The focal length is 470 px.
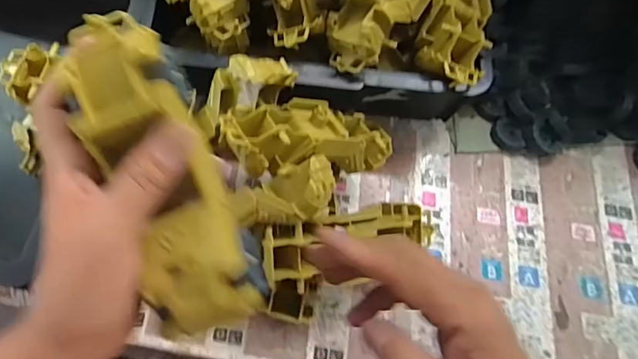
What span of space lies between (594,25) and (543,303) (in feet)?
0.997

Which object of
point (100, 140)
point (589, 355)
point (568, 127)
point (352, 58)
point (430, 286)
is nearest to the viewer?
point (100, 140)

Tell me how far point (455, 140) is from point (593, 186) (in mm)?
143

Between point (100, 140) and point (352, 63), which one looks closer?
point (100, 140)

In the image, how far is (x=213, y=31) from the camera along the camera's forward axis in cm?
41.0

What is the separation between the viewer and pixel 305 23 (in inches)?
16.64

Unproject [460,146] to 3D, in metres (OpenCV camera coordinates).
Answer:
(0.150, -0.039, 0.552)

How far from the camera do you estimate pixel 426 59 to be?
44.9 centimetres

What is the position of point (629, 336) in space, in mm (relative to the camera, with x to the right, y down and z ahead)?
(280, 142, 511)

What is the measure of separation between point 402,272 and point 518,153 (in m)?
0.323

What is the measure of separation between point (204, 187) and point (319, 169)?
15.0 cm

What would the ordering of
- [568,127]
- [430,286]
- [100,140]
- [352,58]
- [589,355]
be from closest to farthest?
1. [100,140]
2. [430,286]
3. [352,58]
4. [589,355]
5. [568,127]

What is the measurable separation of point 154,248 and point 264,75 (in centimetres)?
19.5

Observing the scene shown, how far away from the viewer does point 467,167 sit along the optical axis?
54.7cm

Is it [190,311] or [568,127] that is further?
[568,127]

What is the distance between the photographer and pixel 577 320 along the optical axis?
508 millimetres

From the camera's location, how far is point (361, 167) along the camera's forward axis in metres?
0.455

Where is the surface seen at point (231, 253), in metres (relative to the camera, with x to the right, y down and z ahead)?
(-0.046, 0.037, 0.241)

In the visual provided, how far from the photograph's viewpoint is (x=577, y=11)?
22.65 inches

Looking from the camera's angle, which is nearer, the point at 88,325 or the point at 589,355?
the point at 88,325

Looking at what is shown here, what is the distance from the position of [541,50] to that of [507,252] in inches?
8.73

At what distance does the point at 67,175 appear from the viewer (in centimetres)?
22.2

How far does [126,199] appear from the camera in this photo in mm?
214
